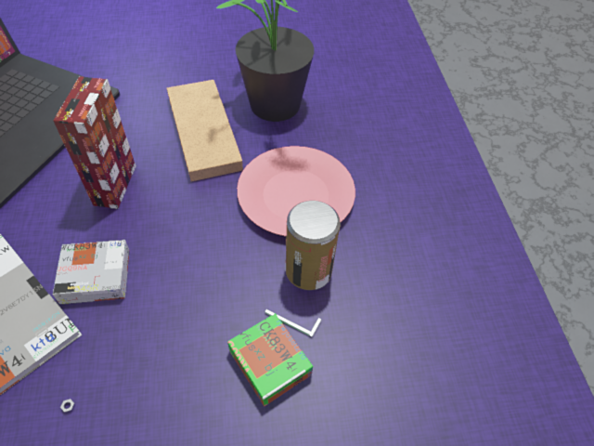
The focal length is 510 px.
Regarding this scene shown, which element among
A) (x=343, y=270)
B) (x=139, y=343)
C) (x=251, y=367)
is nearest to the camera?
(x=251, y=367)

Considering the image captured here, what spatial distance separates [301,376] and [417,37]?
774 millimetres

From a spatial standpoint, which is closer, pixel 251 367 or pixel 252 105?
pixel 251 367

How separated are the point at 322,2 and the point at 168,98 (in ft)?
1.461

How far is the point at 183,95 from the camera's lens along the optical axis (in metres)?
0.897

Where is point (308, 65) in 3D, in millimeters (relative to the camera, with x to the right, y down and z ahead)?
(19, -255, 821)

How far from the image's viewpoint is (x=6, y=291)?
669 mm

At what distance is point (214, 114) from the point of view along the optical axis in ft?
2.853

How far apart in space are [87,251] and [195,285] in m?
0.154

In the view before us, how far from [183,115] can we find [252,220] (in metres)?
0.252

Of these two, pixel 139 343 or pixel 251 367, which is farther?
pixel 139 343

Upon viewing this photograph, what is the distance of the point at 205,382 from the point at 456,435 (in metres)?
0.303

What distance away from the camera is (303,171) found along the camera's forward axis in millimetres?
825

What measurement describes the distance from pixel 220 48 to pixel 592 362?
1.180 metres

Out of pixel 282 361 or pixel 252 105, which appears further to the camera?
pixel 252 105

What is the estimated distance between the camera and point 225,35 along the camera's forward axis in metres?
1.048

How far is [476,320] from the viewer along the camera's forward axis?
680mm

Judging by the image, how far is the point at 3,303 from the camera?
65.9 centimetres

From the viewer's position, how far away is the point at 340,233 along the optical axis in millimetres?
758

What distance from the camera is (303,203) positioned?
63.4cm

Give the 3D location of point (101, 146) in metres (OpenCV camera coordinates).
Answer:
(-0.267, -0.104, 0.692)

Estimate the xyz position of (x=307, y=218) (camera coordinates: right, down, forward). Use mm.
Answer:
(13, -5, 620)

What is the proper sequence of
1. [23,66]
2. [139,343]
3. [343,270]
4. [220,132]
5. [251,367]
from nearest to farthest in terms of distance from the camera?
[251,367] < [139,343] < [343,270] < [220,132] < [23,66]
